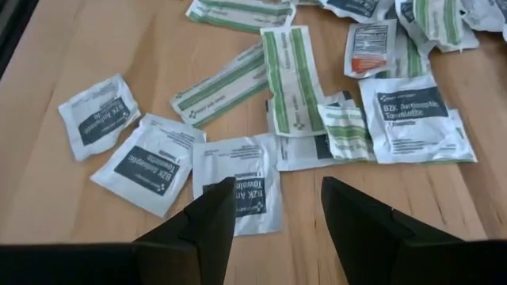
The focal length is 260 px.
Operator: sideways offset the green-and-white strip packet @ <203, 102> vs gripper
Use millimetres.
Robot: 48 to the left
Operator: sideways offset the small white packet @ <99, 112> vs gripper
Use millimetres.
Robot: 123 to the left
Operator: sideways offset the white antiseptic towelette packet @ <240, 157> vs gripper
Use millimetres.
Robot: 21 to the left
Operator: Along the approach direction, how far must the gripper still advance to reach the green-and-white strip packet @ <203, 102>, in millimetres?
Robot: 78
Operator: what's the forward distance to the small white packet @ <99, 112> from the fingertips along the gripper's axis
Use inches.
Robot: 3.1
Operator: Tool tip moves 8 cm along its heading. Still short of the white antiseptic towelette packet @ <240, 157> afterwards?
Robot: nope
